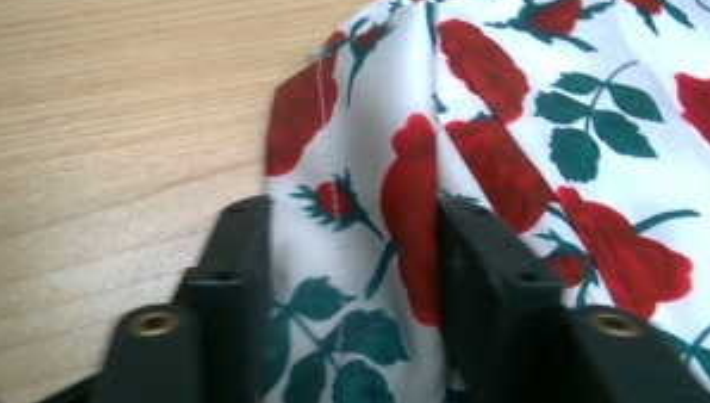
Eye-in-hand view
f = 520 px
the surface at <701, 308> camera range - 0.12 m
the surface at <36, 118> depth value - 0.12 m
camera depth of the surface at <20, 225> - 0.10 m
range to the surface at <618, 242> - 0.13 m
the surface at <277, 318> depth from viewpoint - 0.09 m
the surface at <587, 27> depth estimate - 0.15 m
